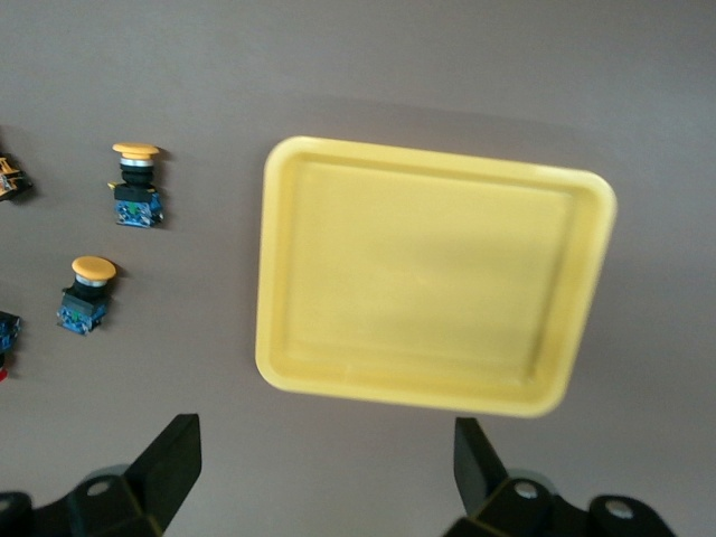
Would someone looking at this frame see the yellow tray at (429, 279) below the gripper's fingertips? no
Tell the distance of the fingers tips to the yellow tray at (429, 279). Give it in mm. 310 mm
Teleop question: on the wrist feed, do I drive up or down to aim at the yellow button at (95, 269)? up
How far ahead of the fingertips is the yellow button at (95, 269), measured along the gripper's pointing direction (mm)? 278 mm
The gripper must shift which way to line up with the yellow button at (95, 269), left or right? left
